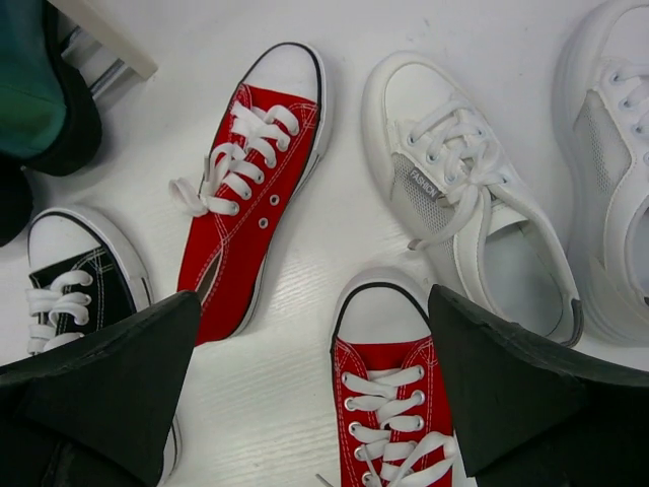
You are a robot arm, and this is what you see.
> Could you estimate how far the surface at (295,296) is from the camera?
333 millimeters
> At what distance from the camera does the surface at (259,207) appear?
294 millimeters
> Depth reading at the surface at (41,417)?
68 millimeters
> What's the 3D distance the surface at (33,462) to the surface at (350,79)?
335 millimeters
